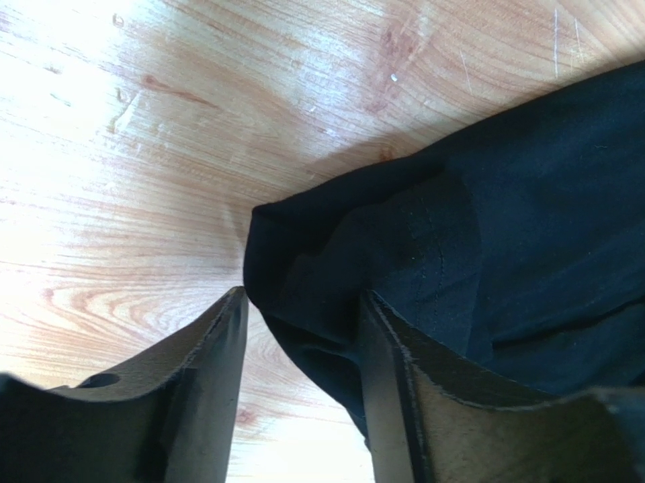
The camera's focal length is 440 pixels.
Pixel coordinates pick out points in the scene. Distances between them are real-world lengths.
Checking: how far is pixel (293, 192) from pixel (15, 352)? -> 0.118 m
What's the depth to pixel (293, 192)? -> 0.146 m
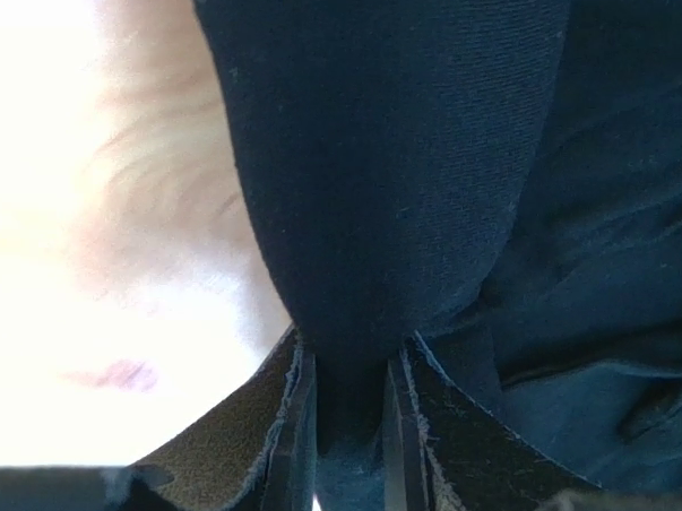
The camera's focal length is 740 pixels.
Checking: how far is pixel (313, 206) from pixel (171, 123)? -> 0.035 m
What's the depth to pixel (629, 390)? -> 0.212 m
